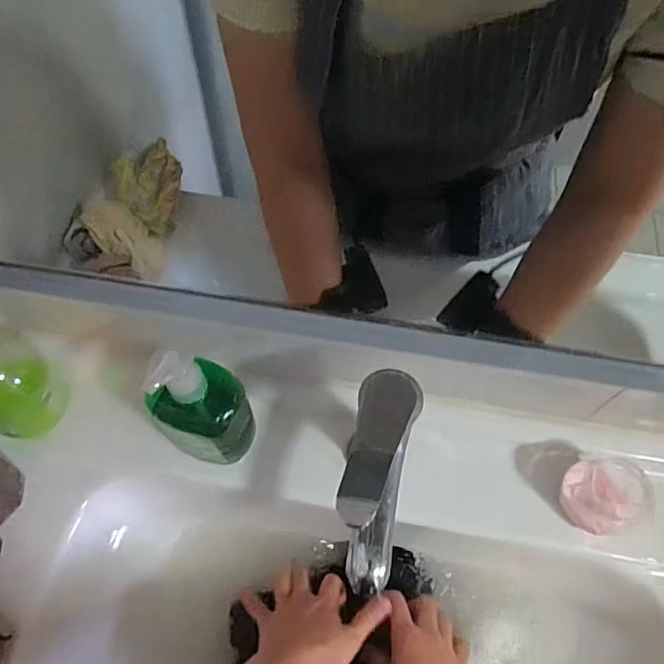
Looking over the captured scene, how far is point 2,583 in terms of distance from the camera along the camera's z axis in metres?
0.45

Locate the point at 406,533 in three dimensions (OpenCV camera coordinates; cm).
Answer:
(8.0, 21.8, 56.3)

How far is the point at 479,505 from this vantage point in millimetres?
558

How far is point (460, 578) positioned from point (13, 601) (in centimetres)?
43.7

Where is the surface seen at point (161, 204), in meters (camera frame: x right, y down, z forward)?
(-0.201, -0.149, 0.623)

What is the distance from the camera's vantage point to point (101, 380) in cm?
54.0

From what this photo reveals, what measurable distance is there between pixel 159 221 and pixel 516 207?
403mm

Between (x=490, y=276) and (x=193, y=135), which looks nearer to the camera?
(x=490, y=276)

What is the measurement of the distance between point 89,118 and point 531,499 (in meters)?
0.65

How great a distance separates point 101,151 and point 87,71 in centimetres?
8.6

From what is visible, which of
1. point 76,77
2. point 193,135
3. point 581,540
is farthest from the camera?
point 193,135

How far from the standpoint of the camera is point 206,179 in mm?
977

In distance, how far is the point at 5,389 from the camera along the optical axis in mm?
462

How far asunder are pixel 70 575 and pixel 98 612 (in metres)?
0.05

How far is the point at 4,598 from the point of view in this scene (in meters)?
0.45

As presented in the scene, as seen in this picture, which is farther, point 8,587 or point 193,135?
point 193,135

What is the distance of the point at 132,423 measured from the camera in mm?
541

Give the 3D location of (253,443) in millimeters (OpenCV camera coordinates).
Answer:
(-80, 112, 522)

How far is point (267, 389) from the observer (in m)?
0.53

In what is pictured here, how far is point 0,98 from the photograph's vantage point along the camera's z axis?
0.47 m

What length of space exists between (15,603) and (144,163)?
0.49 m

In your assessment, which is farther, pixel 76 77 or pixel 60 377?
pixel 76 77

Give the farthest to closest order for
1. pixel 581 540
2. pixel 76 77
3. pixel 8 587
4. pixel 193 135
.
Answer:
pixel 193 135, pixel 76 77, pixel 581 540, pixel 8 587
